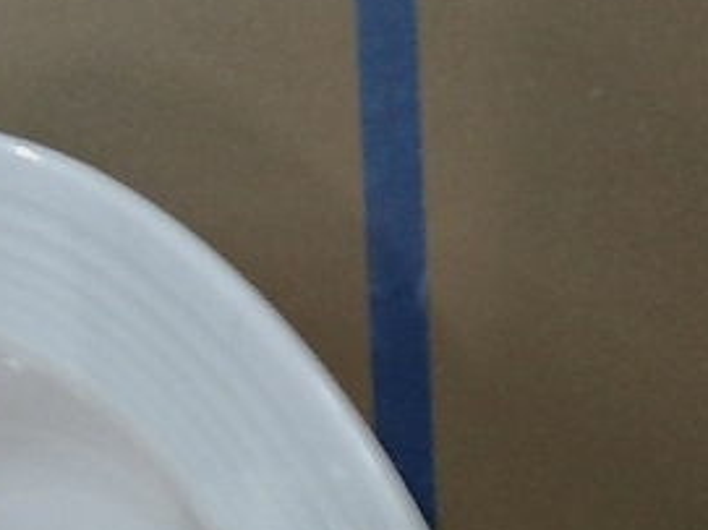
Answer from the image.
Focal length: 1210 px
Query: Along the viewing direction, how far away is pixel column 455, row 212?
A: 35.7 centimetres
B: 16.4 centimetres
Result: B
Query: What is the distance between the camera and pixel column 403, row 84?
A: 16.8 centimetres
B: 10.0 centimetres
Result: A
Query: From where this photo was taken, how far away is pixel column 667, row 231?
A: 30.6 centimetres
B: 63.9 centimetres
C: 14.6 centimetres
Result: C
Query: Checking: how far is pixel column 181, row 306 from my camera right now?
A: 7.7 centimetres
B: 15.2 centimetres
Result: B
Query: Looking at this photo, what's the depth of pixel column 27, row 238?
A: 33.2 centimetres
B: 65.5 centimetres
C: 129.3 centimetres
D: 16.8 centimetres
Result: D
